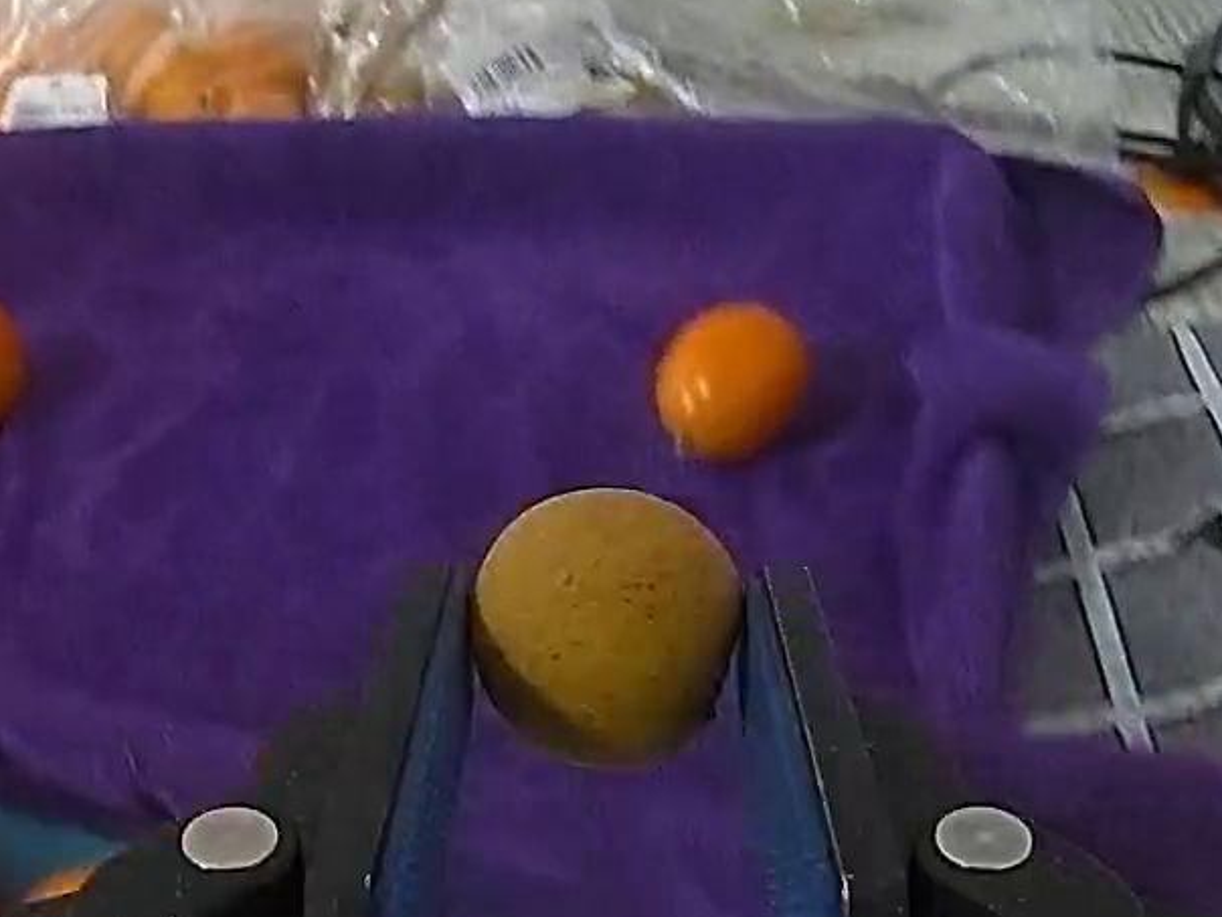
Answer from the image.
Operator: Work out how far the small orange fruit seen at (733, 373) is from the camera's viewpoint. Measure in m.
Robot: around 0.269 metres
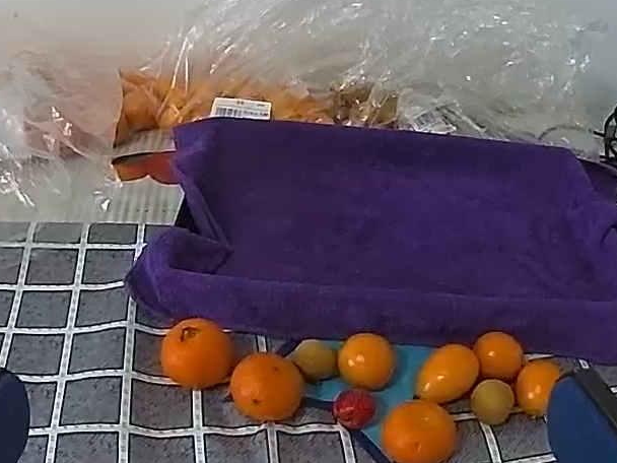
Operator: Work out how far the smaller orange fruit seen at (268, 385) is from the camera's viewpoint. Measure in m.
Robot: around 0.330 metres
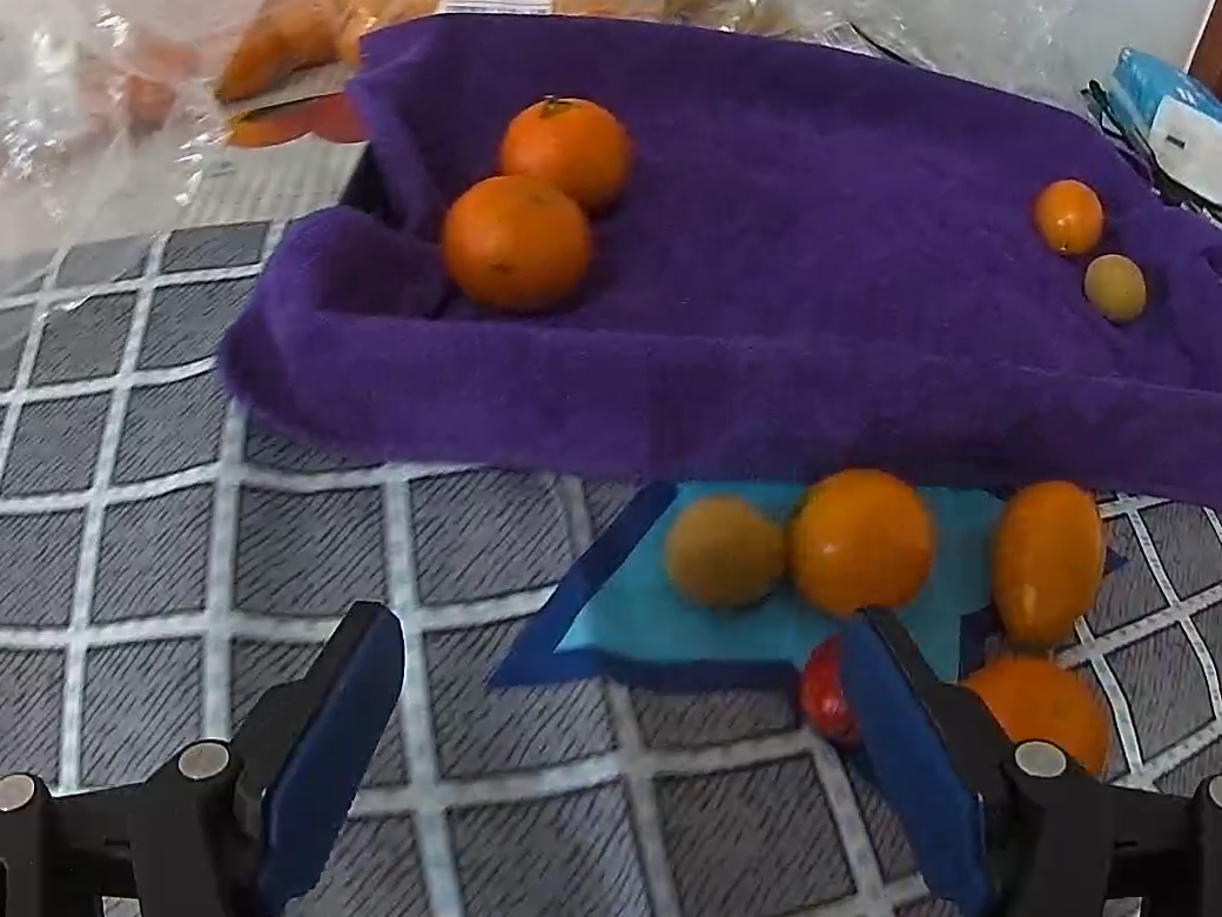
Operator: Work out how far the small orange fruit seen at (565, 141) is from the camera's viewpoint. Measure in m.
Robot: around 0.211 metres
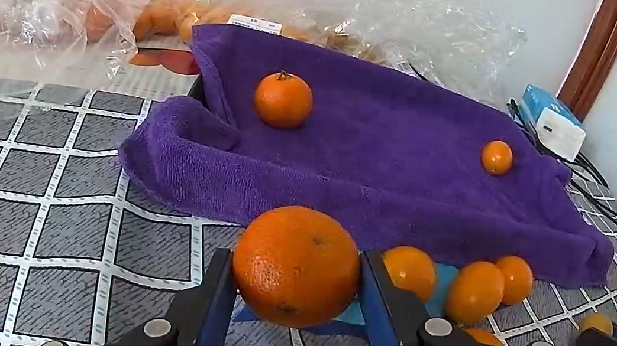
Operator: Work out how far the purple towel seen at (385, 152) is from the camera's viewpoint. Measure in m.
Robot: around 0.283 metres
